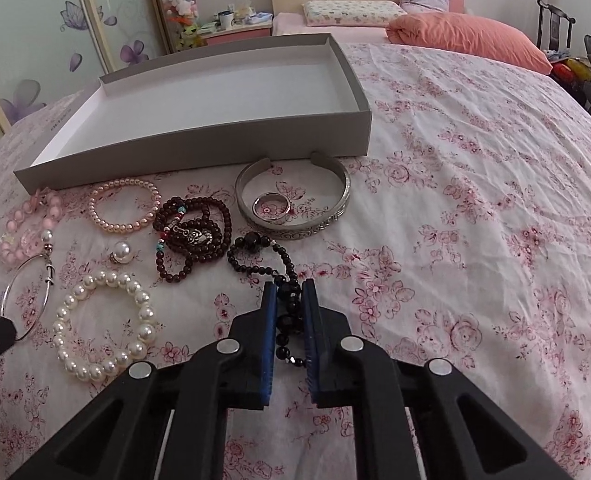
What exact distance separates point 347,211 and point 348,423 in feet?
0.362

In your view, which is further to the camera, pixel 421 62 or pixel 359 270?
pixel 421 62

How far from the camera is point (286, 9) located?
5.117ft

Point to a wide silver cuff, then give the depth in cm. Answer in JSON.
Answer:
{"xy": [295, 207], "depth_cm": 16.4}

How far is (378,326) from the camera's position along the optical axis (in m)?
0.120

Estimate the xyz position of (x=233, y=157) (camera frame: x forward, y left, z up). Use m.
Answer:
(0.181, 0.041, 0.054)

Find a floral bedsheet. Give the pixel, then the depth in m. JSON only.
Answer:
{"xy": [476, 242], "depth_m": 0.138}

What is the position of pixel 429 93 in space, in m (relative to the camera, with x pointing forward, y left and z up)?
(0.240, -0.138, 0.146)

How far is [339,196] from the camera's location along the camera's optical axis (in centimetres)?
16.6

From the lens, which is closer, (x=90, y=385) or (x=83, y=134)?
(x=90, y=385)

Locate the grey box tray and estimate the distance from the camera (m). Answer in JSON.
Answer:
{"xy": [197, 154], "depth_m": 0.177}

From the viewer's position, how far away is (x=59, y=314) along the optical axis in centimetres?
12.3

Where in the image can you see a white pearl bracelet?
[106,325]

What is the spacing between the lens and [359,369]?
0.072m

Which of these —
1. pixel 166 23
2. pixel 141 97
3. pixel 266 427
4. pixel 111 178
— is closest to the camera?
pixel 266 427

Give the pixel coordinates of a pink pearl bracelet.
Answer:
(125, 212)

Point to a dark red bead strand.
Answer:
[192, 233]

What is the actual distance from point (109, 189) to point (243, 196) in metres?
0.117

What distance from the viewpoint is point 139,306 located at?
0.128 m

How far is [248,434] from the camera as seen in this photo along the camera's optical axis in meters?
0.097

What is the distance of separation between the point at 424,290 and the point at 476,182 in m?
0.096

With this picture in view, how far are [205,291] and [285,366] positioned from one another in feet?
0.177

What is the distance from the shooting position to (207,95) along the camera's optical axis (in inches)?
10.15
